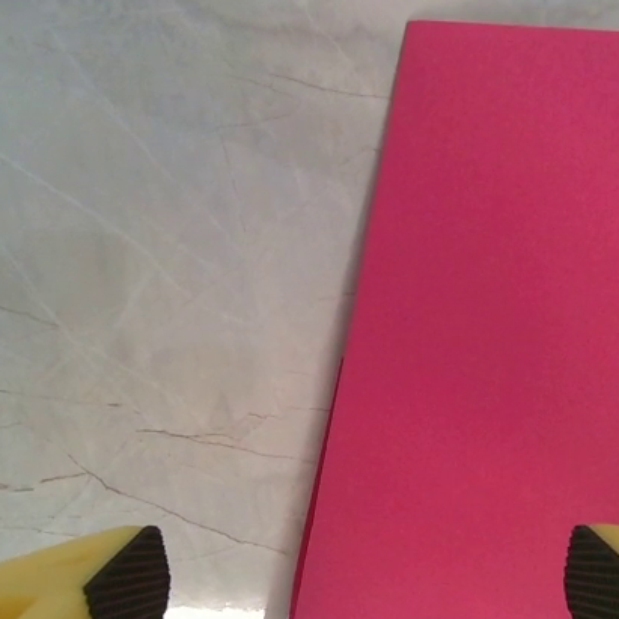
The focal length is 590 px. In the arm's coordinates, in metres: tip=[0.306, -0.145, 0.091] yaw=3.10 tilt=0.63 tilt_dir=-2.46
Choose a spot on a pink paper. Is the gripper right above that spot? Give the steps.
Pink paper: pixel (538, 378)
Where the gripper would land: (231, 451)
Error right in the image ≈ 0.083 m
Error up in the image ≈ 0.016 m
Image right, in the arm's axes = (cos(yaw), sin(yaw)) = (cos(3.10), sin(3.10)) = (-0.999, 0.042)
Image up, in the arm's axes = (-sin(yaw), cos(yaw)) = (-0.042, -0.999)
Move = error right × image right + error up × image up = 0.083 × (-0.999, 0.042) + 0.016 × (-0.042, -0.999) = (-0.084, -0.012) m
Target = tip + move = (0.306, -0.145) + (-0.084, -0.012) = (0.222, -0.157) m
Distance to move = √((-0.084)² + (-0.012)²) = 0.085 m
Lined up (within 0.02 m)? 0.085 ≥ 0.02, so no
